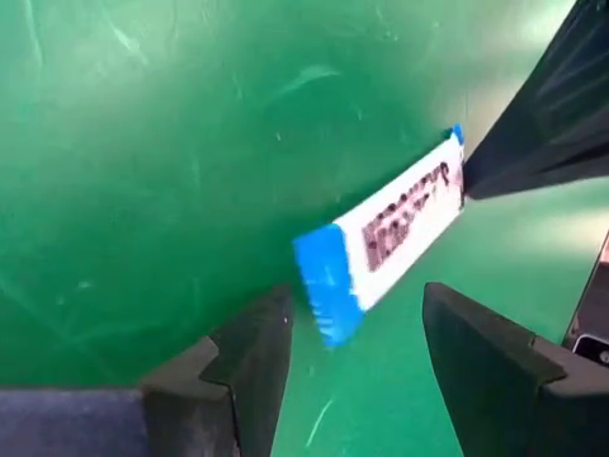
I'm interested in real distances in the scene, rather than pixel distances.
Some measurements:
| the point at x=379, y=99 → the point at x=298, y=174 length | 3.7 cm |
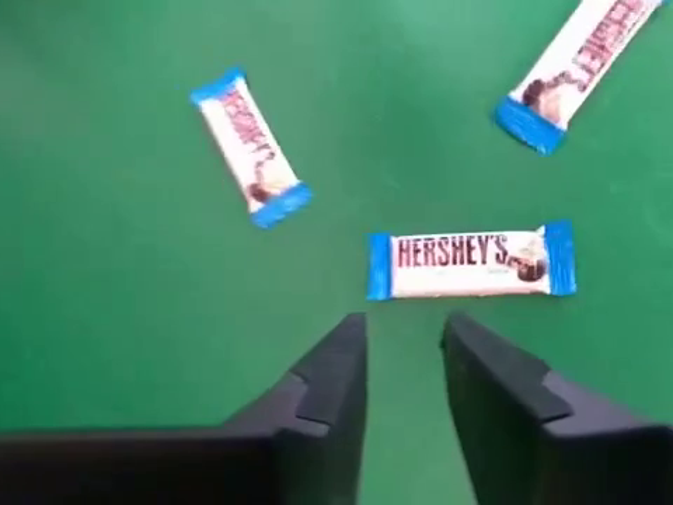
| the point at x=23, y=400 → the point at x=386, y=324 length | 23.5 cm |
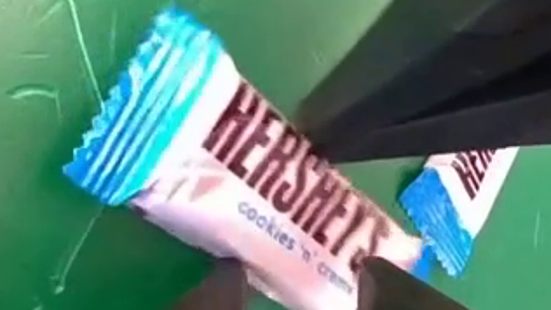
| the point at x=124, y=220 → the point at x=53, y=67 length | 2.6 cm |
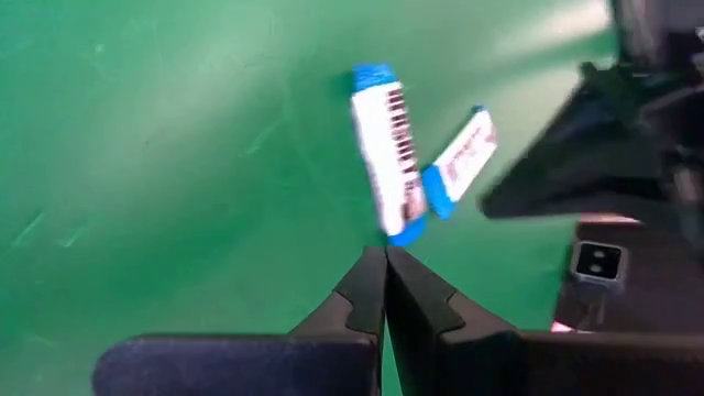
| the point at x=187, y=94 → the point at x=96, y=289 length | 6.3 cm |
